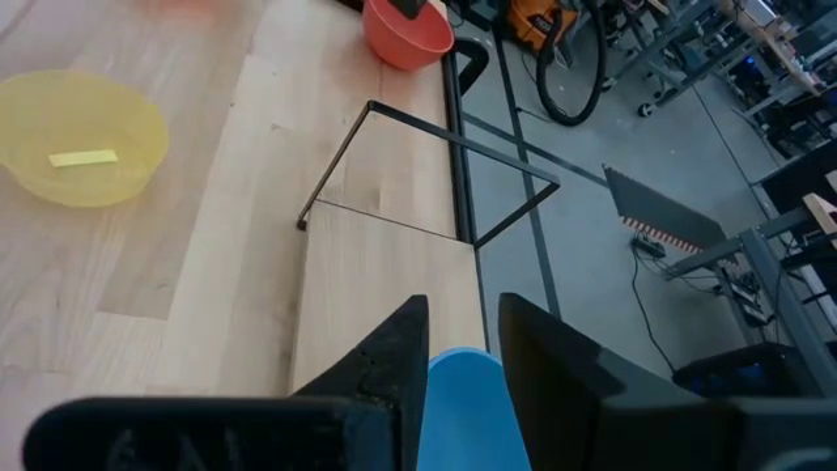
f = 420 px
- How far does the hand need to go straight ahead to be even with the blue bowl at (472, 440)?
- 5.6 in
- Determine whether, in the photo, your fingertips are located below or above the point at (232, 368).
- above
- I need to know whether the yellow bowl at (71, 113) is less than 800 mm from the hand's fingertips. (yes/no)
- yes
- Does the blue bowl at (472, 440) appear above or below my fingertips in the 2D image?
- below
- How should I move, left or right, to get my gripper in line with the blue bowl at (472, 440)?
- right
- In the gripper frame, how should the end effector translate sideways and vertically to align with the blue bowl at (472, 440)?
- 1.1 in right, then 7.6 in down
